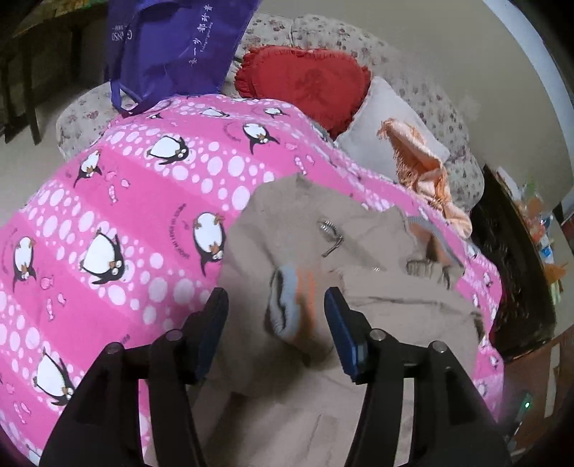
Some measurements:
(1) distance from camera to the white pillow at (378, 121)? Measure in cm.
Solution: approximately 55.4 cm
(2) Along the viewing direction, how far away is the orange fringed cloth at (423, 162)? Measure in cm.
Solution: approximately 51.8 cm
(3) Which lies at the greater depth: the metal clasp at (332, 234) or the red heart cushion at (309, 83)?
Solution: the red heart cushion
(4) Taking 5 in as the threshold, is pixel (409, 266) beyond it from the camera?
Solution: yes
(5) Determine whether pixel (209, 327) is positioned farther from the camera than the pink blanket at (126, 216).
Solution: no
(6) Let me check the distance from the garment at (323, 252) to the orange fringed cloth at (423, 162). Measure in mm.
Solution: approximately 556 mm
